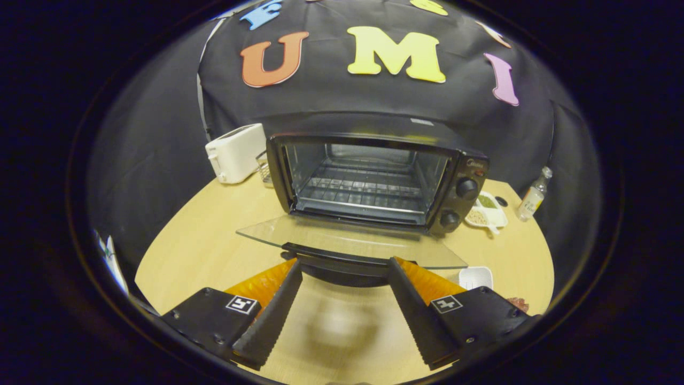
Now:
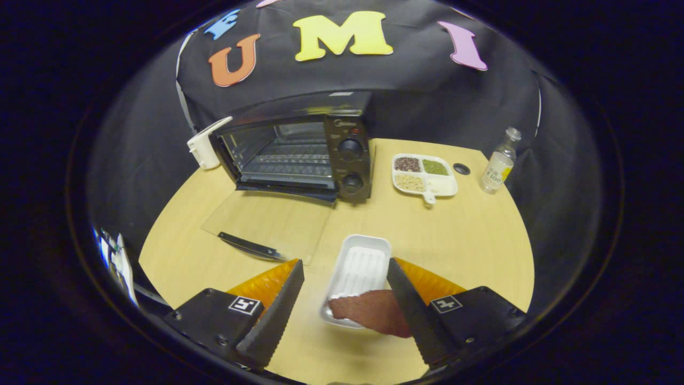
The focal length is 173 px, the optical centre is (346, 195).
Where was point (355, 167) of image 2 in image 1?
[461, 205]
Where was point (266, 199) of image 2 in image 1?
[333, 234]
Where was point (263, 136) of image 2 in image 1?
[317, 154]
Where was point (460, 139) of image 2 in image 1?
[490, 172]
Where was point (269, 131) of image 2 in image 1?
[321, 149]
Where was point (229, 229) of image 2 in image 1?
hidden
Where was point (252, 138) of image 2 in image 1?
[309, 155]
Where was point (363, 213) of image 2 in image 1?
[448, 248]
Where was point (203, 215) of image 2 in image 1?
[233, 248]
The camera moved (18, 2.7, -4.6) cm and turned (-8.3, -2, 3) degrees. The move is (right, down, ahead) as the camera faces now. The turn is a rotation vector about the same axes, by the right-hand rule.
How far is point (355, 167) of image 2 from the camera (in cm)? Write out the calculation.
Match in image 1: (461, 205)
Lens distortion: too large to triangulate
Estimated depth ≈ 27.1 cm
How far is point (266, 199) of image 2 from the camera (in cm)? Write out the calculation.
Match in image 1: (333, 234)
Lens distortion: too large to triangulate
Estimated depth ≈ 37.8 cm
